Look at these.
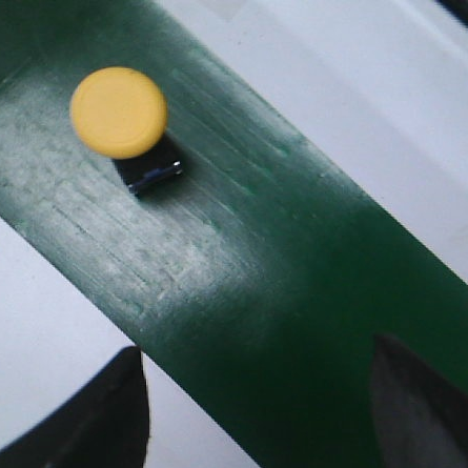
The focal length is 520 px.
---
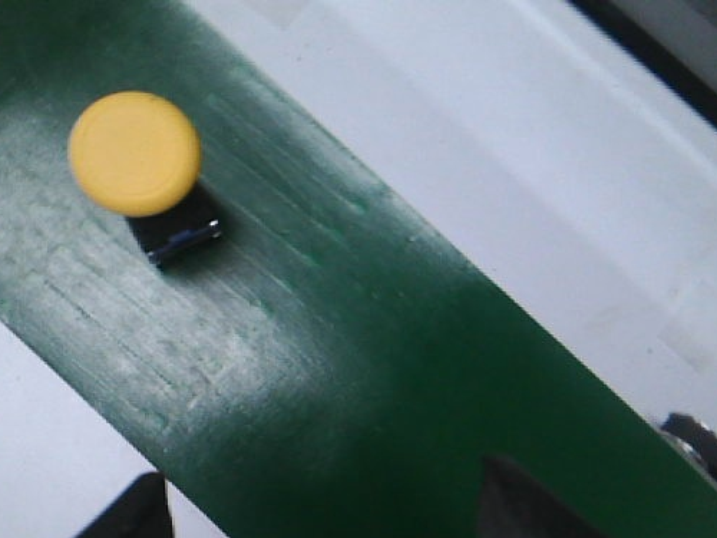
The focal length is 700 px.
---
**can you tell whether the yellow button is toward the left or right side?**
left

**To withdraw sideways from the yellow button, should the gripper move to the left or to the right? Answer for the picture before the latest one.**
right

